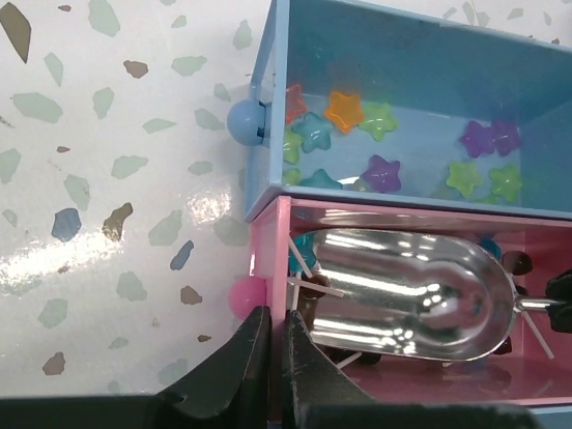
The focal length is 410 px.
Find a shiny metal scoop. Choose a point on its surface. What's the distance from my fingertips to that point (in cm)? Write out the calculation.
Where the fingertips would meet: at (277, 316), depth ≈ 14.8 cm
Shiny metal scoop: at (428, 295), depth ≈ 18.1 cm
Forward = object depth - fingertip depth = 18.1 - 14.8 = 3.3 cm
Right of the fingertips ≈ 6.6 cm
Down from the fingertips ≈ -0.4 cm
Distance = √(forward² + right² + down²) = √(3.3² + 6.6² + (-0.4)²) = 7.4 cm
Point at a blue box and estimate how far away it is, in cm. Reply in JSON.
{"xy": [545, 102], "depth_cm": 21.4}
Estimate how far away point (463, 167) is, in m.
0.228
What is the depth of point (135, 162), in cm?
19.3
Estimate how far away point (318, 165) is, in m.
0.208
